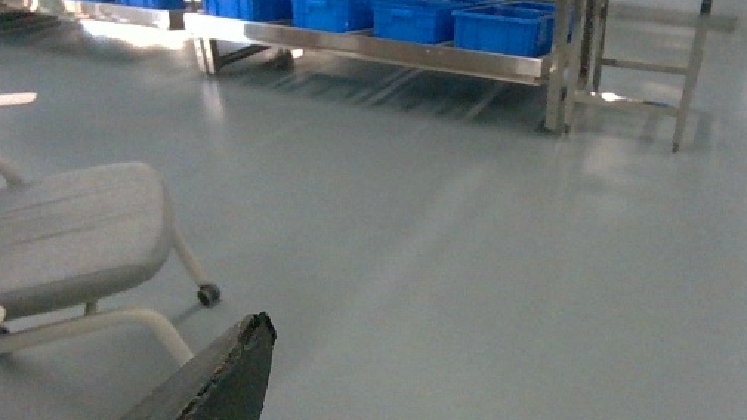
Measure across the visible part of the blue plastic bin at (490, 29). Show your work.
Real size ≈ 40.5 cm
Edge pixels: (456, 29), (552, 29)
Apparent size = 552 - 456 = 96 px
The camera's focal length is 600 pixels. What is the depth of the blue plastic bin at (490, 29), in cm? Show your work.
Depth = focal length × real size / apparent size = 600 × 40.5 / 96 = 253.1 cm
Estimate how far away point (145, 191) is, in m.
1.279
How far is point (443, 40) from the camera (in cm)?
263.1
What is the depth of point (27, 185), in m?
1.275
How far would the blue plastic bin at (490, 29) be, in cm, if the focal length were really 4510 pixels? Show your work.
Depth = focal length × real size / apparent size = 4510 × 40.5 / 96 = 1902.7 cm
